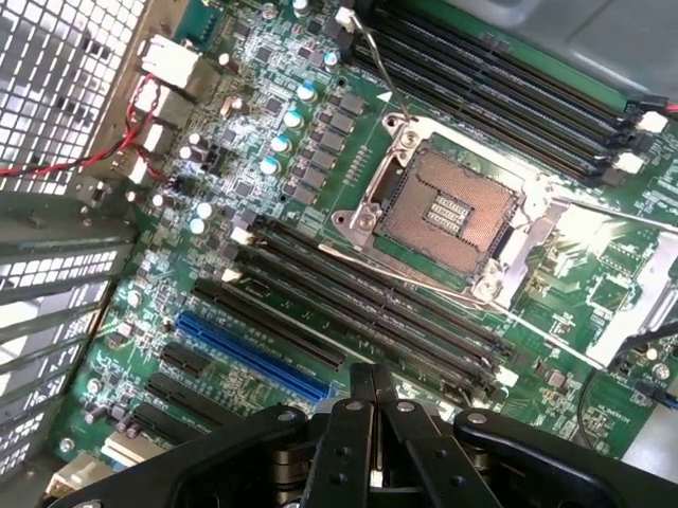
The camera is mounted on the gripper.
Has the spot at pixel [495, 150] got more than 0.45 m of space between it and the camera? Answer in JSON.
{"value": false}

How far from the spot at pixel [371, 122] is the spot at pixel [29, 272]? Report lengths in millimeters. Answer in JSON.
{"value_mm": 166}

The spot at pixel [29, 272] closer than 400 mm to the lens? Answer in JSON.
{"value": true}

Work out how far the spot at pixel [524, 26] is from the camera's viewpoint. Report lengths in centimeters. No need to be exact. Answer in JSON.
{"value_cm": 19}

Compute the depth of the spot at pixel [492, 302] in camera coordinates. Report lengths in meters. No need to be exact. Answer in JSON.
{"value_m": 0.21}

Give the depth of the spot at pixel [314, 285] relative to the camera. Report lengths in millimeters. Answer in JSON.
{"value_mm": 221}

